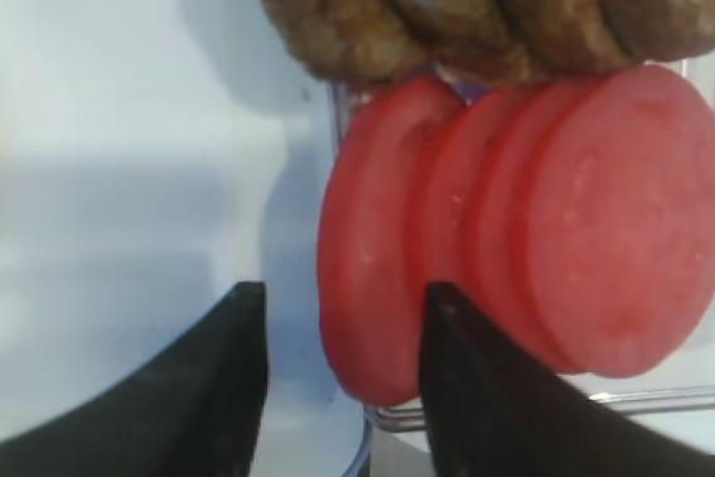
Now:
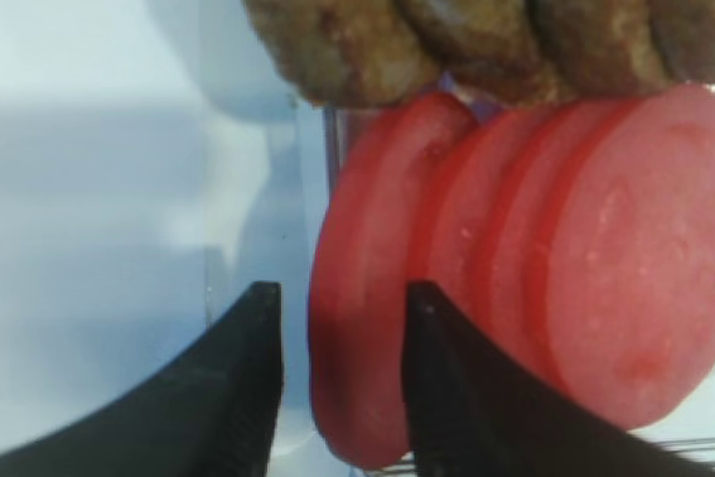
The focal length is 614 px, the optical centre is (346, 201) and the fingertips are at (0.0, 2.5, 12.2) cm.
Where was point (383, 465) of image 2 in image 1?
[393, 404]
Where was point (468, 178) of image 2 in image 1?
[456, 149]
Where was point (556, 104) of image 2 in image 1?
[531, 82]
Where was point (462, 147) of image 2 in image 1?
[451, 122]
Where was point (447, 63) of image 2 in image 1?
[431, 47]
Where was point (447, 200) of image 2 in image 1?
[438, 168]
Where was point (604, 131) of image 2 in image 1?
[575, 106]
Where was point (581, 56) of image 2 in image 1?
[543, 34]
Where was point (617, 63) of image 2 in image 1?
[573, 40]
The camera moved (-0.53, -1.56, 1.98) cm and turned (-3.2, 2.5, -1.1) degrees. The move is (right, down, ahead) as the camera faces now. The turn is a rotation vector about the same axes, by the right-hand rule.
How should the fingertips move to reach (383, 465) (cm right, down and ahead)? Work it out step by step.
Same point in image 1: (393, 404)
Lens distortion: small
Corrected for the turn = (393, 404) rotated by (3.2, -2.5, 1.1) degrees = (362, 367)
Parallax in y = 367 - 465 = -98 px
Pixels from centre = 367 - 201 = 166 px
Depth = (focal length × move down - pixels from centre × move ahead) / parallax = (614 × (-1.56) - 166 × 1.98) / (-98) = (-957.84 - 328.68) / (-98) = -1286.52 / (-98) = 13.1 cm
Right of the camera = (x - centre x) × depth / focal length = (383 - 346) × 13.1 / 614 = 0.8 cm
Down from the camera = (y - centre y) × depth / focal length = (465 - 201) × 13.1 / 614 = 5.6 cm
Offset = (right, down, depth) - fingertips = (0.8, 5.6, 13.1) - (0.0, 2.5, 12.2) = (0.8, 3.1, 0.9) cm
Is that point where the fingertips would close? no
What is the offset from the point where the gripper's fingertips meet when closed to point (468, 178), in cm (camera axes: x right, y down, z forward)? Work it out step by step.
Same point in image 1: (456, 149)
Lens distortion: small
Corrected for the turn = (456, 149) rotated by (3.2, -2.5, 1.1) degrees = (430, 117)
Parallax in y = 117 - 178 = -61 px
Pixels from centre = 117 - 201 = -84 px
Depth = (focal length × move down - pixels from centre × move ahead) / parallax = (614 × (-1.56) - (-84) × 1.98) / (-61) = (-957.84 - (-166.32)) / (-61) = -791.52 / (-61) = 13.0 cm
Right of the camera = (x - centre x) × depth / focal length = (468 - 346) × 13.0 / 614 = 2.6 cm
Down from the camera = (y - centre y) × depth / focal length = (178 - 201) × 13.0 / 614 = -0.5 cm
Offset = (right, down, depth) - fingertips = (2.6, -0.5, 13.0) - (0.0, 2.5, 12.2) = (2.6, -3.0, 0.8) cm
Is that point where the fingertips would close? no
